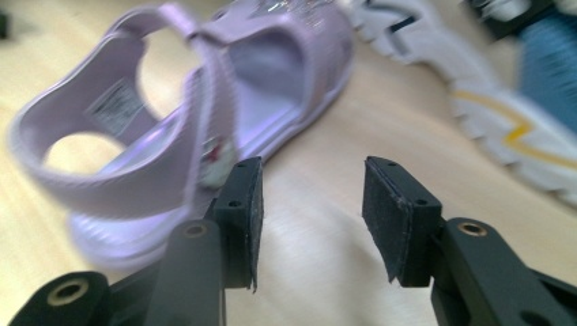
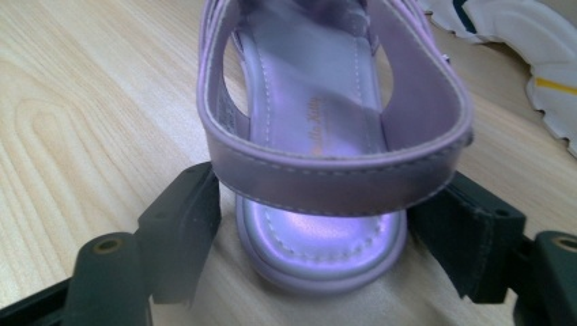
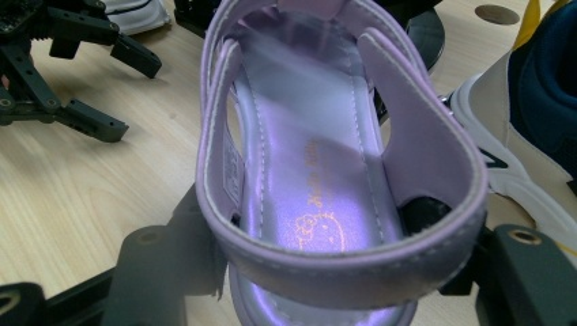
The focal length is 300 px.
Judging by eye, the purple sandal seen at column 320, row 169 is 9.6 centimetres from the camera.
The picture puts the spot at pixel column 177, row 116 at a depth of 24.9 centimetres.
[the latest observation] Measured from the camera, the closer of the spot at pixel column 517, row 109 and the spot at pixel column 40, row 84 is the spot at pixel column 517, row 109.
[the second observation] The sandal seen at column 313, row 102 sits 10.4 centimetres from the camera.
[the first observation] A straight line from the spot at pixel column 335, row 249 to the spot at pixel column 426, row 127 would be 8.2 centimetres long.
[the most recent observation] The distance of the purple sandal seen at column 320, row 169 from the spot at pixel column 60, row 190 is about 20.1 centimetres.
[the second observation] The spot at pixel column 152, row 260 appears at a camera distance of 6.4 centimetres.
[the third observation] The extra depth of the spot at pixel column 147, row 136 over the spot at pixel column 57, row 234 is 5.0 centimetres.
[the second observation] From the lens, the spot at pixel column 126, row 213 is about 10.8 centimetres away.
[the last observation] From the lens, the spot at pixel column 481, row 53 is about 30.3 centimetres away.
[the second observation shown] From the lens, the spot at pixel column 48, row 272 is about 9.8 centimetres away.
